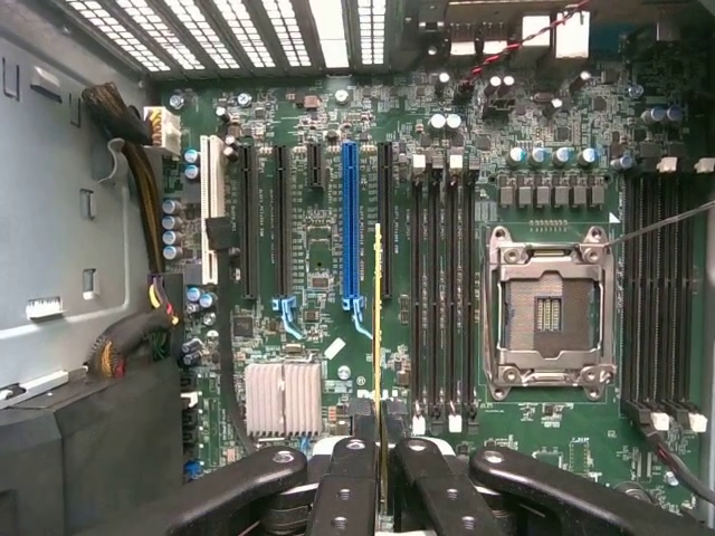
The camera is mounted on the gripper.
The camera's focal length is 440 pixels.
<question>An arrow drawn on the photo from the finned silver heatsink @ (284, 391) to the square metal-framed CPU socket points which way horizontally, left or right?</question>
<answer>right</answer>
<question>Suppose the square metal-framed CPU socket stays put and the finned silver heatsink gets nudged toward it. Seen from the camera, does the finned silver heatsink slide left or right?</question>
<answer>right</answer>
